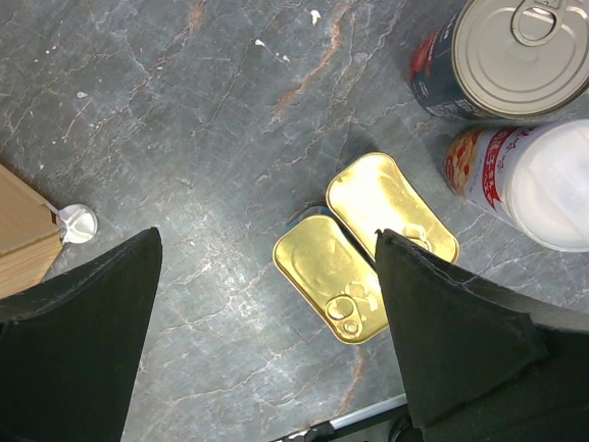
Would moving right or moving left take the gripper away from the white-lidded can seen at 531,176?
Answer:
Left
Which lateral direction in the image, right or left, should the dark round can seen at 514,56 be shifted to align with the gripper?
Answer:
Left
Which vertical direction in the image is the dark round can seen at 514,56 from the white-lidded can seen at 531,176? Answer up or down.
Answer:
Up
